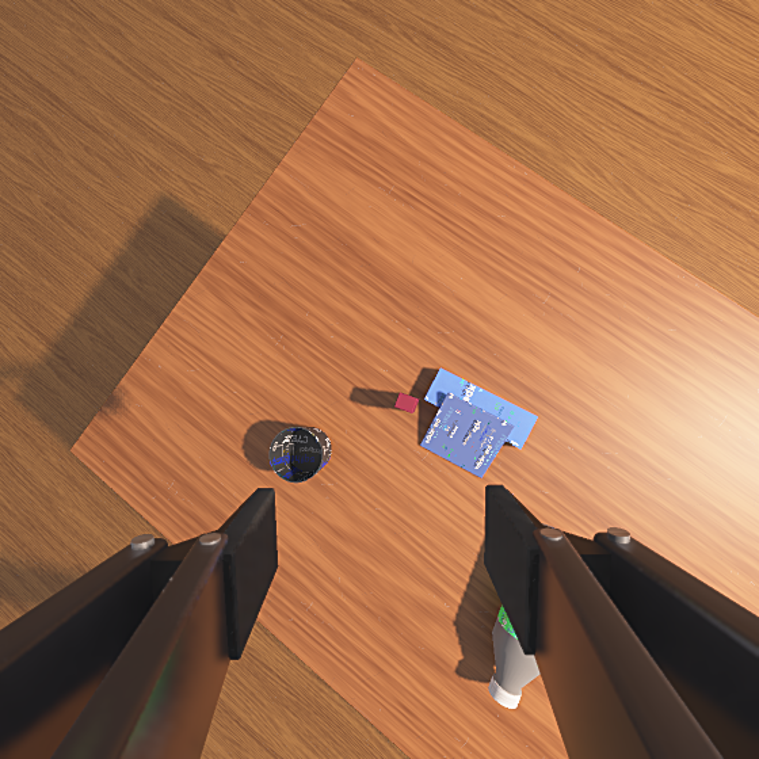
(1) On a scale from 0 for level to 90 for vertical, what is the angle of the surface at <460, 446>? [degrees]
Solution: 24
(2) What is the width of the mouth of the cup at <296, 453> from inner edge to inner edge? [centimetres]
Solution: 5.7
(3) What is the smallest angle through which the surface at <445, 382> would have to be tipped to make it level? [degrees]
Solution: 0
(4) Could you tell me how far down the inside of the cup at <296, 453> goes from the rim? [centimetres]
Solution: 4.7
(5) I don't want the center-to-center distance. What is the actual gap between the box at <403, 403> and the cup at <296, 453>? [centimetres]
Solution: 8.7
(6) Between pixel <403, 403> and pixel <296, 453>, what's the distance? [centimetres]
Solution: 15.4
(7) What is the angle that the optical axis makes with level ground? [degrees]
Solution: 82
